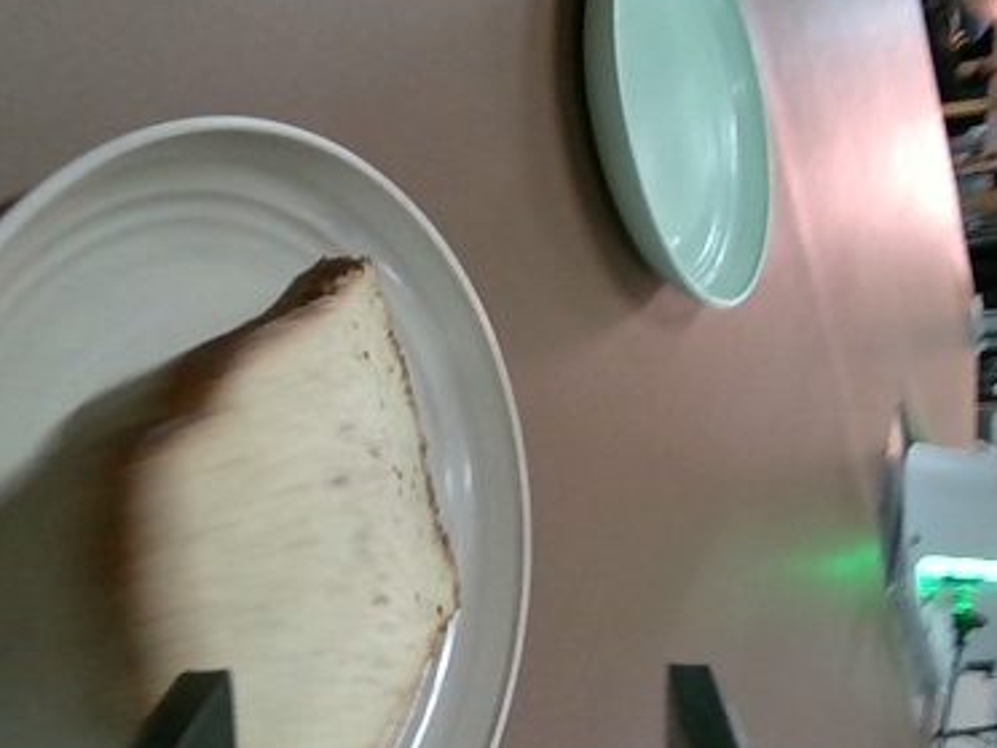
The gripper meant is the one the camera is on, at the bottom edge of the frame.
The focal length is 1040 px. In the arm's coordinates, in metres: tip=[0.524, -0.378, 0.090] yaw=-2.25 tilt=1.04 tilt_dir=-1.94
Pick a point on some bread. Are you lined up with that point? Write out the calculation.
Bread: at (282, 548)
Going straight down, the gripper lands at: (241, 688)
Error right in the picture ≈ 0.008 m
Error up in the picture ≈ 0.025 m
Picture right, in the arm's axes = (cos(yaw), sin(yaw)) = (cos(-2.25), sin(-2.25)) = (-0.628, -0.778)
Picture up, in the arm's axes = (-sin(yaw), cos(yaw)) = (0.778, -0.628)
Move = error right × picture right + error up × picture up = 0.008 × (-0.628, -0.778) + 0.025 × (0.778, -0.628) = (0.014, -0.022) m
Goal = tip + move = (0.524, -0.378) + (0.014, -0.022) = (0.538, -0.400) m
Length of the move = √(0.014² + (-0.022)²) = 0.026 m
Lined up (within 0.02 m)? 0.026 ≥ 0.02, so no
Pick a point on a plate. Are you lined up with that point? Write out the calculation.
Plate: at (668, 60)
Going straight down, the gripper lands at: (241, 688)
Error right in the picture ≈ 0.324 m
Error up in the picture ≈ 0.255 m
Picture right, in the arm's axes = (cos(yaw), sin(yaw)) = (cos(-2.25), sin(-2.25)) = (-0.628, -0.778)
Picture up, in the arm's axes = (-sin(yaw), cos(yaw)) = (0.778, -0.628)
Move = error right × picture right + error up × picture up = 0.324 × (-0.628, -0.778) + 0.255 × (0.778, -0.628) = (-0.005, -0.412) m
Goal = tip + move = (0.524, -0.378) + (-0.005, -0.412) = (0.519, -0.790) m
Length of the move = √((-0.005)² + (-0.412)²) = 0.412 m
Lined up (within 0.02 m)? 0.412 ≥ 0.02, so no
